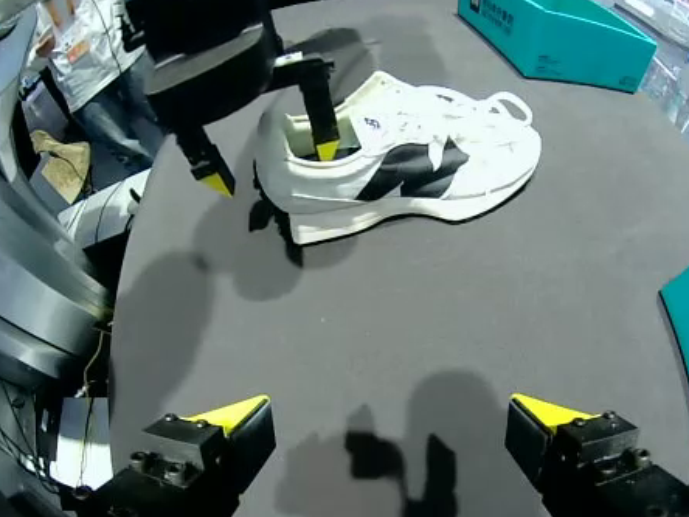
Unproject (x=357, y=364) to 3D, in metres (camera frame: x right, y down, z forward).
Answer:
(0.009, 0.084, 0.255)

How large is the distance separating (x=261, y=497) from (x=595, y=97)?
0.737 meters

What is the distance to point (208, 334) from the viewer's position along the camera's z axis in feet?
0.946

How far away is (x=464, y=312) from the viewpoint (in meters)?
0.262

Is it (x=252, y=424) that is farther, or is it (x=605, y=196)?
(x=605, y=196)

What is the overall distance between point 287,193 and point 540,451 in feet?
0.827

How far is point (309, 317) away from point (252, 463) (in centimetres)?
19.6

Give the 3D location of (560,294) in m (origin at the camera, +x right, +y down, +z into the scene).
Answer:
(0.198, 0.030, 0.254)

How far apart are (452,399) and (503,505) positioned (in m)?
0.100

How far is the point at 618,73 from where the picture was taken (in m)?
0.390

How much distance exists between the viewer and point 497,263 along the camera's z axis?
28.1 centimetres

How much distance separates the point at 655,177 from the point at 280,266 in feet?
1.720

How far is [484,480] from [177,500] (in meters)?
0.231

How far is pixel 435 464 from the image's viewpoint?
0.671ft

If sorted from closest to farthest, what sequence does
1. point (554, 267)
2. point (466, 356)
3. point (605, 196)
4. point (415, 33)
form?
point (466, 356)
point (554, 267)
point (605, 196)
point (415, 33)

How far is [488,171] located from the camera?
0.285 meters

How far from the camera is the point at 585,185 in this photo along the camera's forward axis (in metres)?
0.313

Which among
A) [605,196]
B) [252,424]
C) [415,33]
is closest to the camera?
[252,424]

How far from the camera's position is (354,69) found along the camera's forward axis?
0.491 meters

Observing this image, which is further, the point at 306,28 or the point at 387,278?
the point at 306,28

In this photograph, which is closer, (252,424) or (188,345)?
(252,424)

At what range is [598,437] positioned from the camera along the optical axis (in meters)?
0.052

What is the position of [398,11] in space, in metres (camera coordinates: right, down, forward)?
(0.107, -0.630, 0.656)
